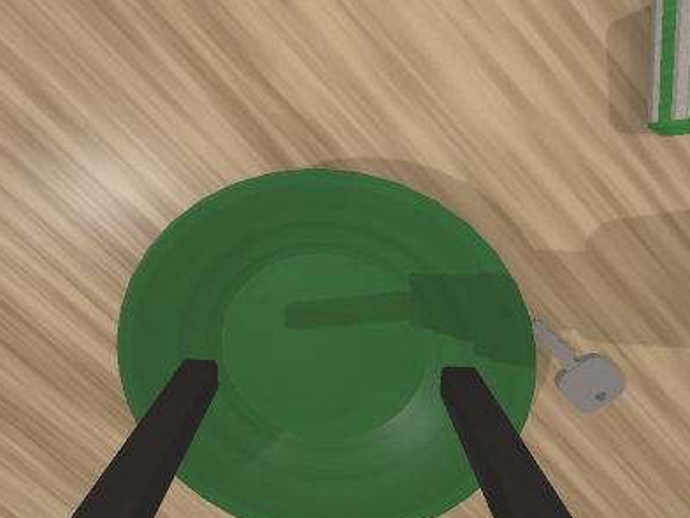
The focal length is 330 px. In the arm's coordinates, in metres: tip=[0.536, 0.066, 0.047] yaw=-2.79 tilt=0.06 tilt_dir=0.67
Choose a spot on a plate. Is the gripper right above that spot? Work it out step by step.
Plate: at (325, 348)
Spot straight below the gripper: (333, 327)
Offset right in the picture ≈ -0.003 m
Offset up in the picture ≈ -0.009 m
Picture right, in the arm's axes = (cos(yaw), sin(yaw)) = (cos(-2.79), sin(-2.79)) = (-0.939, -0.344)
Picture up, in the arm's axes = (-sin(yaw), cos(yaw)) = (0.344, -0.939)
Move = offset right × picture right + offset up × picture up = -0.003 × (-0.939, -0.344) + (-0.009) × (0.344, -0.939) = (0.000, 0.009) m
Target = tip + move = (0.536, 0.066) + (0.000, 0.009) = (0.536, 0.075) m
Length of the move = √(0.000² + 0.009²) = 0.009 m
Lined up (within 0.02 m)? 0.009 < 0.02, so yes
